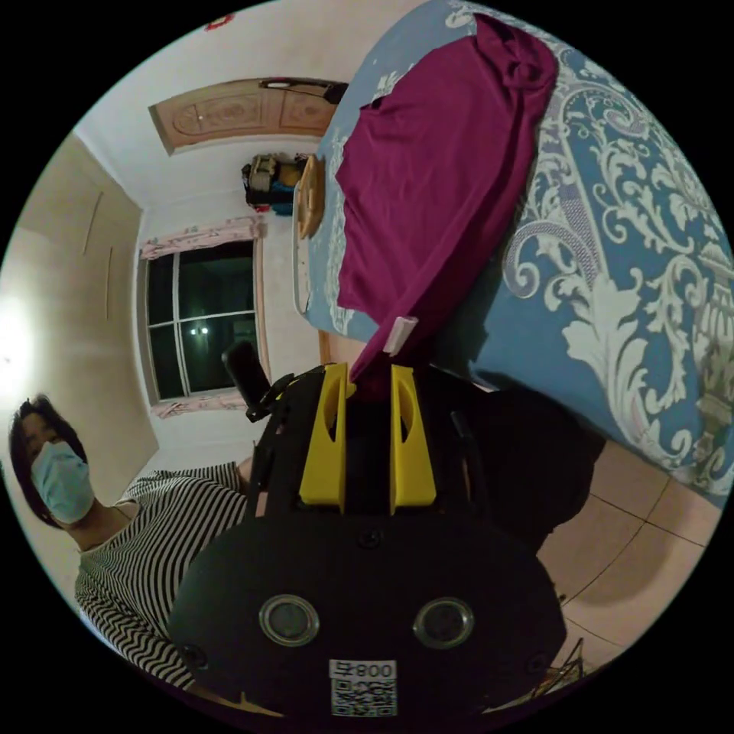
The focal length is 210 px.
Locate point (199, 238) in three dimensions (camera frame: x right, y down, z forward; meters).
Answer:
(-3.497, -2.814, 3.062)

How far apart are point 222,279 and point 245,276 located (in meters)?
0.536

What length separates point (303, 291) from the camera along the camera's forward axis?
5.844 ft

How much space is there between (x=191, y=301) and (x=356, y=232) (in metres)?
5.008

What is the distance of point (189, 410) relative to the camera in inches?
145.16

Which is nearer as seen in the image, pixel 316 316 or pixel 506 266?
pixel 506 266

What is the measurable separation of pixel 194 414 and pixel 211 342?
1.633 meters

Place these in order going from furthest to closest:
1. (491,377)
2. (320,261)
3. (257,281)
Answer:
1. (257,281)
2. (320,261)
3. (491,377)

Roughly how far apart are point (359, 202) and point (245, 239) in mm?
4398

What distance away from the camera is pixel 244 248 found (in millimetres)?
3765

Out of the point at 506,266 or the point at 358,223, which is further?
the point at 358,223

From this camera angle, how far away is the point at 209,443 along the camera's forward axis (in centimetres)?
393.6

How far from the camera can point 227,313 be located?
4019mm

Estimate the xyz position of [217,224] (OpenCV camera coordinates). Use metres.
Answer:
(-3.110, -3.088, 3.117)

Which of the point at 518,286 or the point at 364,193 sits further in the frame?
the point at 364,193

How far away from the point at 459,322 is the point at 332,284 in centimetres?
96.6

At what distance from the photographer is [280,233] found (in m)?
3.706

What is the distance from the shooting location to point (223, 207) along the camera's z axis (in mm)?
3092

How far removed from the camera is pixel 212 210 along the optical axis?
3.027 metres

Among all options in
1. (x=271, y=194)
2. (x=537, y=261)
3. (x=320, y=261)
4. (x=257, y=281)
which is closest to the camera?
(x=537, y=261)

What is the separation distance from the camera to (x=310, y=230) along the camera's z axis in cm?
134.7

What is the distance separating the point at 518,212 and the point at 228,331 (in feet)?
17.014

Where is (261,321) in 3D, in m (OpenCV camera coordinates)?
(-2.243, -1.116, 4.074)
